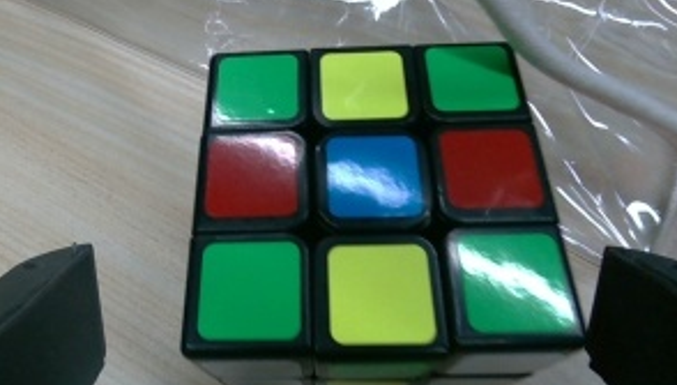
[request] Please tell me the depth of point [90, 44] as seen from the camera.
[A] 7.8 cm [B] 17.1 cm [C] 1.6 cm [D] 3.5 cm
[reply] [B] 17.1 cm
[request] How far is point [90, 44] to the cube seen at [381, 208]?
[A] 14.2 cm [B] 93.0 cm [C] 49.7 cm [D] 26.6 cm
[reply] [A] 14.2 cm
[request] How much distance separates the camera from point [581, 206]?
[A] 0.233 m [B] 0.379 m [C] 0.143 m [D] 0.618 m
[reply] [C] 0.143 m
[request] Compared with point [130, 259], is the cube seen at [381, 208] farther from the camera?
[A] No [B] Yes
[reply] [A] No
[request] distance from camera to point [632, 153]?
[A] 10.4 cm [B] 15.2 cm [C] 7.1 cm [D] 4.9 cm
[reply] [B] 15.2 cm
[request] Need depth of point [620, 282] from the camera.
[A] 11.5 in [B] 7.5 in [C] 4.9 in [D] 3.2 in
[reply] [D] 3.2 in
